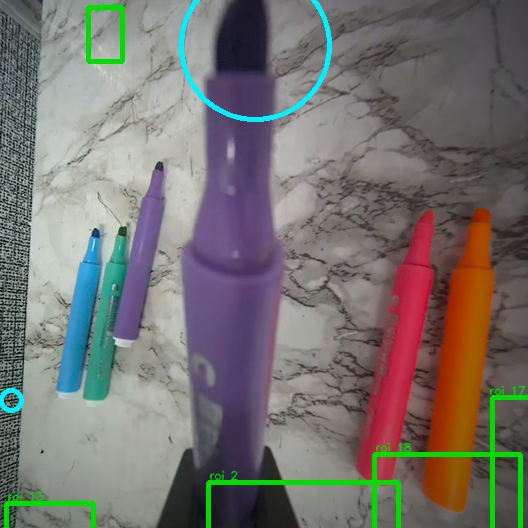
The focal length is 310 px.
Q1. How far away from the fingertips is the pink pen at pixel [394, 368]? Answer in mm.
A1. 93 millimetres

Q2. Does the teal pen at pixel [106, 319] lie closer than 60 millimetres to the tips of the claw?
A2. No

